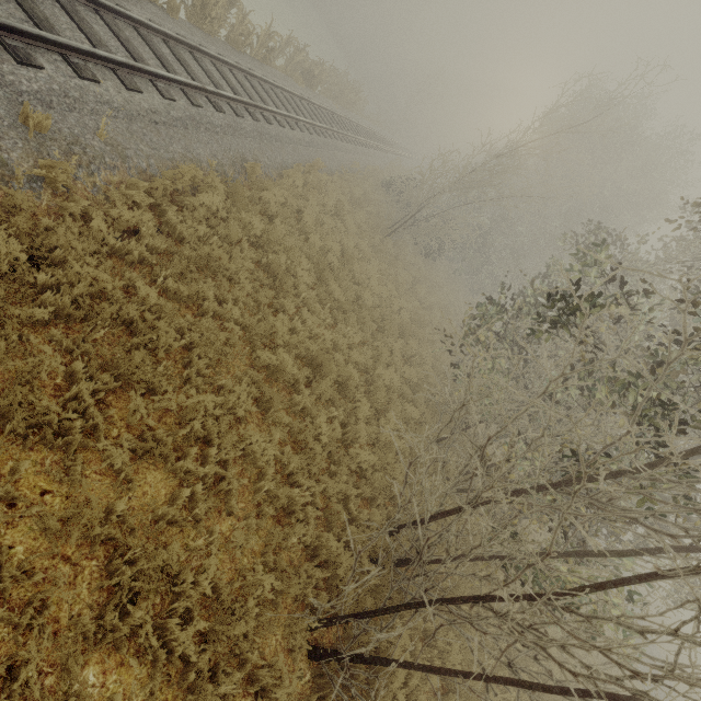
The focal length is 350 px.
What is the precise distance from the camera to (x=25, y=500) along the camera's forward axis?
3.29 metres

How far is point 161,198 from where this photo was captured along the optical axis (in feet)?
21.1

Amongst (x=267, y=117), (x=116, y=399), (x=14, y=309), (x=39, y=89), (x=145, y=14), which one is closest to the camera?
(x=14, y=309)

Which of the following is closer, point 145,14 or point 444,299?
point 145,14

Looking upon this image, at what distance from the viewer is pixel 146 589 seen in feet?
11.9

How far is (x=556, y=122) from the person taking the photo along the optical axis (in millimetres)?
15125

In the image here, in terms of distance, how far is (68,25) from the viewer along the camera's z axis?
20.9 feet

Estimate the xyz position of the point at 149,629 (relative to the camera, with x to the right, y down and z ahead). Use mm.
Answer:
(-1994, 2765, 3477)

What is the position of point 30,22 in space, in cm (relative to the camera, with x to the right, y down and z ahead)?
(-520, -533, 569)

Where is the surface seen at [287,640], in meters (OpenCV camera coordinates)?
(-0.85, 3.90, 4.72)

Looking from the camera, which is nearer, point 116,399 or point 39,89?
point 116,399

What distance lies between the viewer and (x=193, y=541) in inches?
179

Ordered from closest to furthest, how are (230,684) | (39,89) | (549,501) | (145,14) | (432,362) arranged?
(230,684) → (39,89) → (549,501) → (145,14) → (432,362)

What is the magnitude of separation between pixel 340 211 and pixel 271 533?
12109 mm

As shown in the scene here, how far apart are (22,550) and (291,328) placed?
230 inches

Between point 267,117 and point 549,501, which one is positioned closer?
point 549,501

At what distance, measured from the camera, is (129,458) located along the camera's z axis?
14.6 ft

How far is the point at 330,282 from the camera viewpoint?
10078 millimetres

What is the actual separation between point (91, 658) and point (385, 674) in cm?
392

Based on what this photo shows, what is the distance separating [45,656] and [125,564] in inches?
35.3

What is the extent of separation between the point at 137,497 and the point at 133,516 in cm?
24

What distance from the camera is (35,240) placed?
14.2 ft
